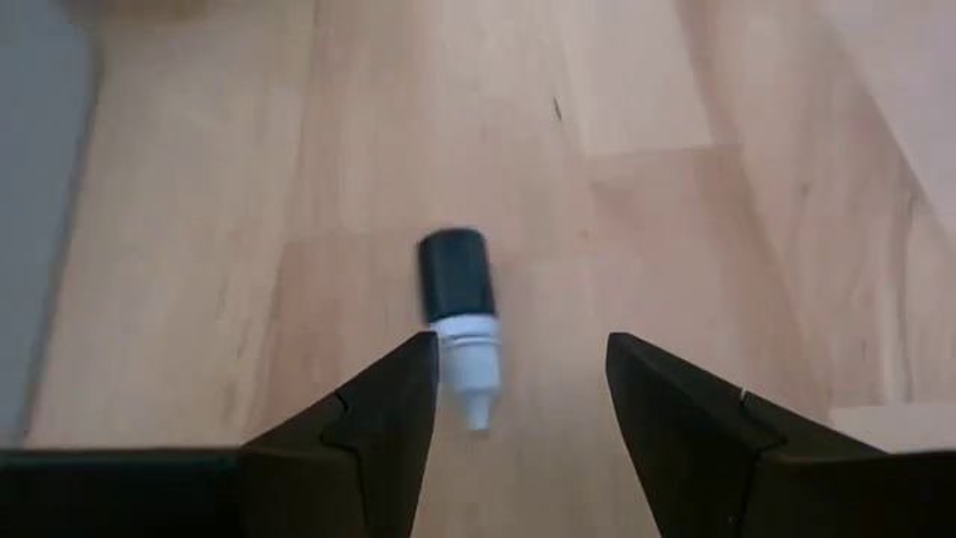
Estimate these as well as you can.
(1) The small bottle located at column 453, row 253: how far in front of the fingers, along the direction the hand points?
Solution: 2.1cm.
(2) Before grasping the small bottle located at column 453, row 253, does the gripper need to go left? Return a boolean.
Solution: True
